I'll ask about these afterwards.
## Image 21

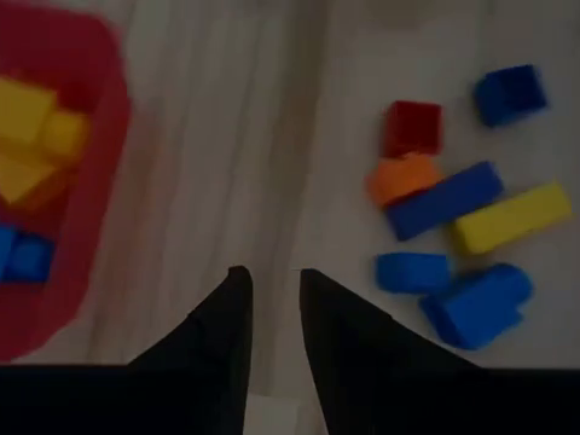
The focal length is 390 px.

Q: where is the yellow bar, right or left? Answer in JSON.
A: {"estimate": "right"}
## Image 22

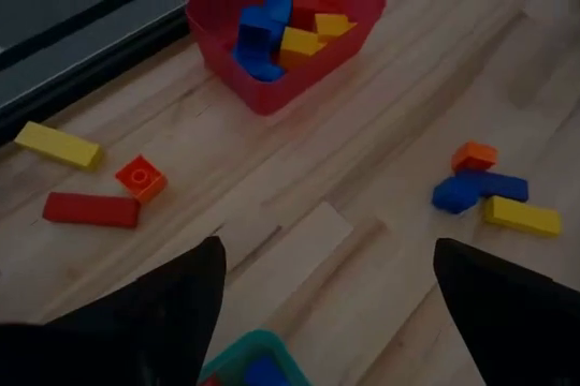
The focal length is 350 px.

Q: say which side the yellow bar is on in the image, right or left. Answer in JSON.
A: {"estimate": "left"}
